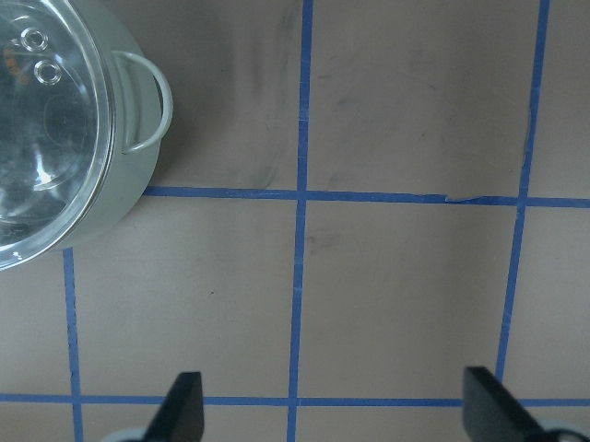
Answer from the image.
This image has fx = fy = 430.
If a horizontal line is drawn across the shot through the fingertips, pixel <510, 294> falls above it.
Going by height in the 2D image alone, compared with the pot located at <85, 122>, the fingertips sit lower.
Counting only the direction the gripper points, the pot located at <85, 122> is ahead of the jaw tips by 23.5cm.
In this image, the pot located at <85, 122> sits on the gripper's left.
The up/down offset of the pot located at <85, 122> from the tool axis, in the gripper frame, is 12.6cm up.
